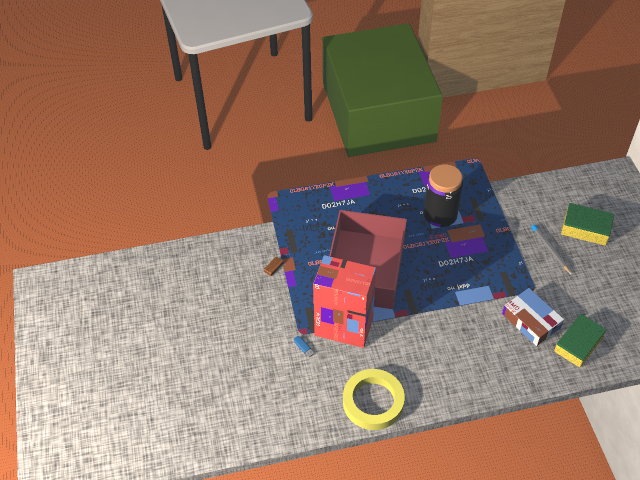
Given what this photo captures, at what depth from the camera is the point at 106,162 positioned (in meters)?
3.140

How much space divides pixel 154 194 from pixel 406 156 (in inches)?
34.46

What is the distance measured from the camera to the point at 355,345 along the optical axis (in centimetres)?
170.8

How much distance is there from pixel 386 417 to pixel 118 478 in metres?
0.476

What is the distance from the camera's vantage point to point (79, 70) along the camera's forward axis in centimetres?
343.4

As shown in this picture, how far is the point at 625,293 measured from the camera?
1778 millimetres

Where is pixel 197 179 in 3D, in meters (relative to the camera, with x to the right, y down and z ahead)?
(-0.419, -0.207, 3.086)

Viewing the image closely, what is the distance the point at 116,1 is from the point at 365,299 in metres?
2.540

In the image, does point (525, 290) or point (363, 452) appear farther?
point (363, 452)

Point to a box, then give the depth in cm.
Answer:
(344, 301), 160.3 cm

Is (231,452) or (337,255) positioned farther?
(337,255)

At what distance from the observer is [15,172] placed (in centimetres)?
311.7

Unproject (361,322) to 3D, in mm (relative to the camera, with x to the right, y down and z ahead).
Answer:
(75, 150, 1640)

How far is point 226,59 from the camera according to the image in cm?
346.2

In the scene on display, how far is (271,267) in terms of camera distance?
1813 millimetres

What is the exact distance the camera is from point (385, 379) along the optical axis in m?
1.641

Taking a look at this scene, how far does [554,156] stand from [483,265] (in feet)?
4.712

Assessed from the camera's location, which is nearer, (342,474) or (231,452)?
(231,452)
